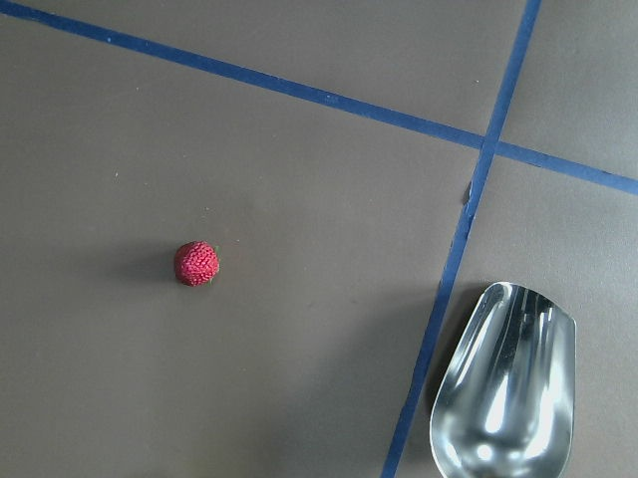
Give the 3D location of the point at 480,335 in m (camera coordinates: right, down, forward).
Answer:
(0.114, 0.069, 0.327)

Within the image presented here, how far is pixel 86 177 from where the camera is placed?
0.335m

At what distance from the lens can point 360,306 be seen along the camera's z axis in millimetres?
339

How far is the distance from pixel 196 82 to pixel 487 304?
262 mm

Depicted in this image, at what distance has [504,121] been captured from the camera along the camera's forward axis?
33.1cm

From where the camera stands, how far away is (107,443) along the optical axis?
0.345 meters

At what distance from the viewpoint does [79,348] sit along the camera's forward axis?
1.121 feet

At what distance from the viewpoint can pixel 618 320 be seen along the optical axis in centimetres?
33.9

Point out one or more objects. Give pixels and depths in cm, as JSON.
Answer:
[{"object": "metal scoop", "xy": [503, 384], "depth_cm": 32.5}]

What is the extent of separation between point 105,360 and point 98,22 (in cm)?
24.7

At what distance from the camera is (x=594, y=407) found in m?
0.342

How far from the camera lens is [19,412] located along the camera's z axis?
0.344 metres

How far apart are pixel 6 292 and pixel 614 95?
466 mm

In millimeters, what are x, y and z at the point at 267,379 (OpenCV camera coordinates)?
(-39, 106, 342)

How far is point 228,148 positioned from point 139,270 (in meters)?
0.111
